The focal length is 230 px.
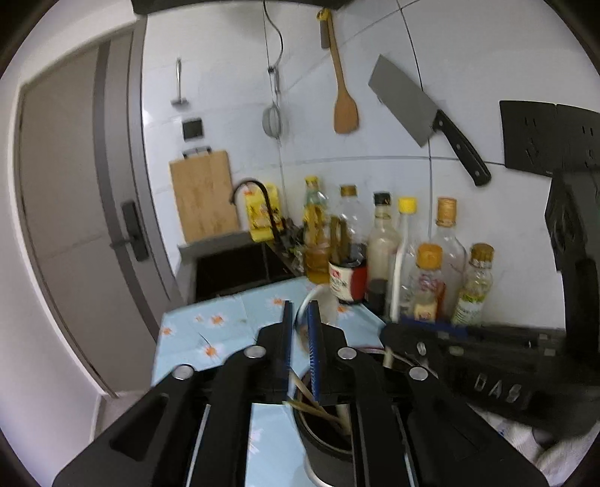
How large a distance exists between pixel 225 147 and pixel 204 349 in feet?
2.68

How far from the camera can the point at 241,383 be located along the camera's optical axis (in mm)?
63

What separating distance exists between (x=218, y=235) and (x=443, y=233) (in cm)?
90.1

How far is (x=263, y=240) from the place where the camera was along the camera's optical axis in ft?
3.29

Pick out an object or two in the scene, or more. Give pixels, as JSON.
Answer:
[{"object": "white ceramic spoon", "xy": [319, 299]}]

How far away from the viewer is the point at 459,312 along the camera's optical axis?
26.4 cm

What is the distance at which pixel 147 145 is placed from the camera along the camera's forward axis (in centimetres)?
75.5

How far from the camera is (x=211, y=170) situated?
886 mm

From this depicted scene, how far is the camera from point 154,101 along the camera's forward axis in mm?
694

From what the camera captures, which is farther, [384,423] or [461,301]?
[461,301]

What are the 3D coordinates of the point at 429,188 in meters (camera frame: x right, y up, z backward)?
(0.212, 0.104, -0.334)

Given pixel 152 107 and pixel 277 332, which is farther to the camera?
pixel 152 107

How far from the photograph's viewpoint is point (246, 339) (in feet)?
1.42

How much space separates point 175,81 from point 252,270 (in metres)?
0.94

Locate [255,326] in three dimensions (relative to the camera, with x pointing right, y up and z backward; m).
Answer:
(-0.100, -0.161, -0.471)

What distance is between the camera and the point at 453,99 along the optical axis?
8.92 inches

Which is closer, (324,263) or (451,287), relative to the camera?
(451,287)

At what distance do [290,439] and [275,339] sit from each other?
9.95 inches
